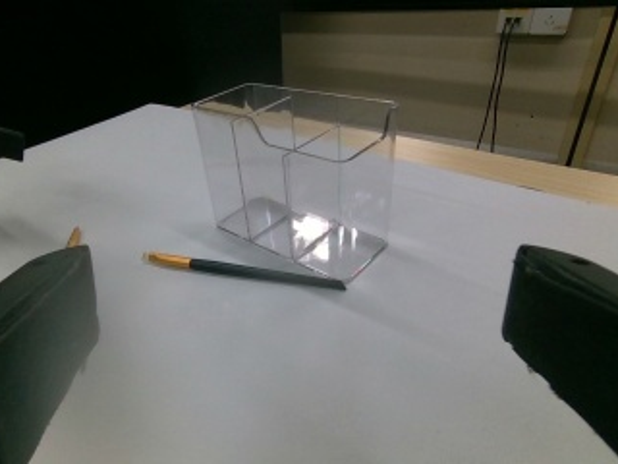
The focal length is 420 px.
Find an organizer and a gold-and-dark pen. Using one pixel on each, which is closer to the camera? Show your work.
Organizer: at (321, 174), depth ~ 23.4 cm
Gold-and-dark pen: at (159, 258), depth ~ 30.5 cm
Comparison: 23.4 < 30.5
Answer: organizer
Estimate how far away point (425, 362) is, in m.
0.214
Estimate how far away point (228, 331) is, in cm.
24.7
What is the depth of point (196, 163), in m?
0.458
